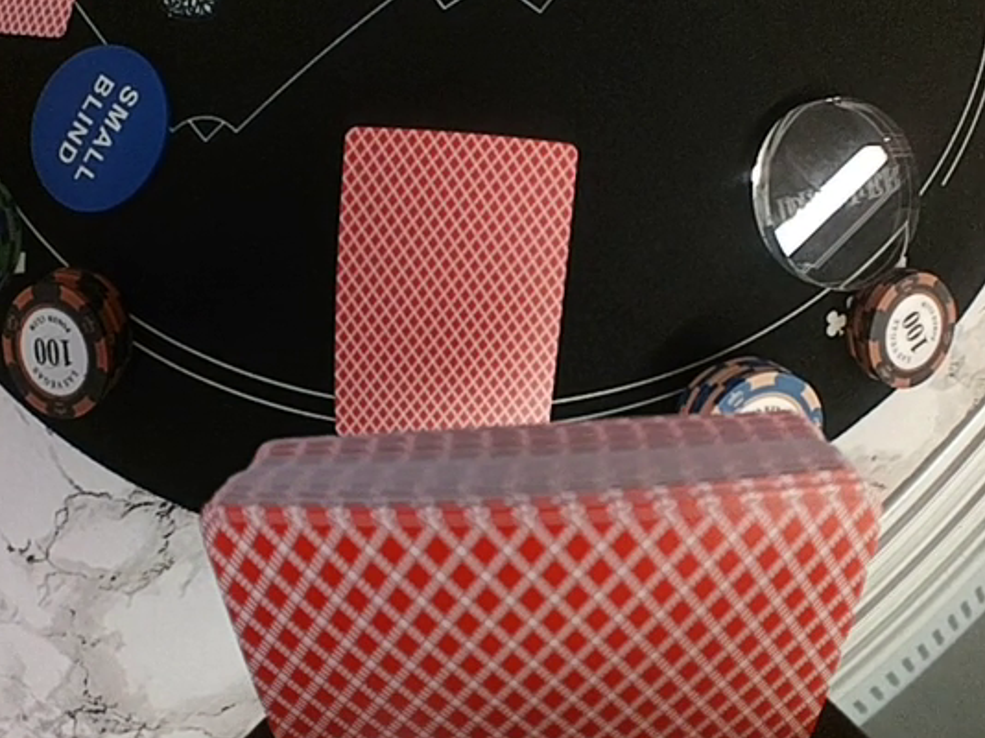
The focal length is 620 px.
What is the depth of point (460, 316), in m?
0.172
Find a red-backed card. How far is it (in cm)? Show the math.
Location: (454, 229)
Edge pixels: (337, 278), (562, 295)
Apparent size = sqrt((562 - 337)^2 + (295 - 278)^2) = 226 px
True size: about 6.3 cm
Depth = focal length * true size / apparent size = 620 * 6.3 / 226 = 17.3 cm
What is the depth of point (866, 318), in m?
0.182
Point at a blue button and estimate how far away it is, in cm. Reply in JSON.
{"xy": [102, 113], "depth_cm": 13.5}
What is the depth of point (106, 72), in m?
0.132
